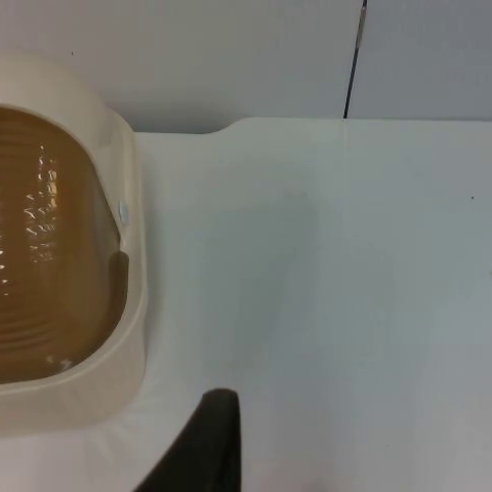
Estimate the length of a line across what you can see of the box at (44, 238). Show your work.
Actual span ~ 28.2 cm
Endpoints: (44, 60), (44, 428)
Apparent span = 428 - 60 = 368 px
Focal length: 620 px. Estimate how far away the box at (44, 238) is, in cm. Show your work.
Distance = focal length * actual span / apparent span = 620 * 28.2 / 368 = 47.5 cm
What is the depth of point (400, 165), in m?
0.681
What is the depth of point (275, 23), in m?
0.614
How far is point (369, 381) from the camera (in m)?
0.541
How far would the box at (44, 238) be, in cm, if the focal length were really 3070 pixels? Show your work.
Distance = focal length * actual span / apparent span = 3070 * 28.2 / 368 = 235.3 cm
